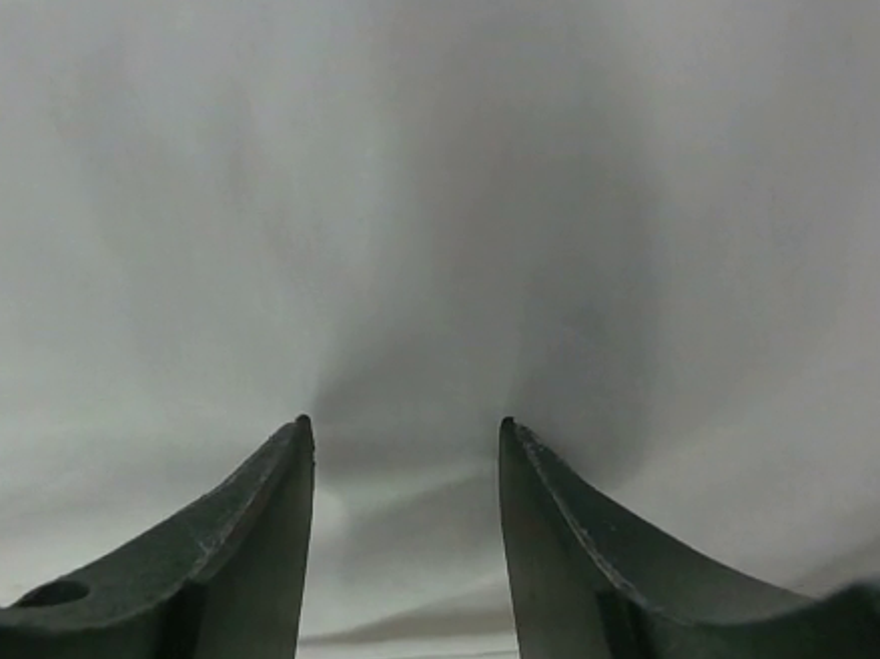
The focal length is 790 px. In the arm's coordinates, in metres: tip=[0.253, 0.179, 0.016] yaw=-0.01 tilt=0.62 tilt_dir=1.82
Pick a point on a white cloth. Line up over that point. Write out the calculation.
White cloth: pixel (652, 155)
Where the gripper would land: (411, 427)
Offset right in the image ≈ 0.042 m
Offset up in the image ≈ 0.053 m
Image right, in the arm's axes = (cos(yaw), sin(yaw)) = (cos(-0.01), sin(-0.01)) = (1.000, -0.010)
Image up, in the arm's axes = (-sin(yaw), cos(yaw)) = (0.010, 1.000)
Move = offset right × image right + offset up × image up = 0.042 × (1.000, -0.010) + 0.053 × (0.010, 1.000) = (0.043, 0.053) m
New position = tip + move = (0.253, 0.179) + (0.043, 0.053) = (0.296, 0.232) m
Distance to move = √(0.043² + 0.053²) = 0.068 m
Already lined up (within 0.02 m)? 0.068 ≥ 0.02, so no
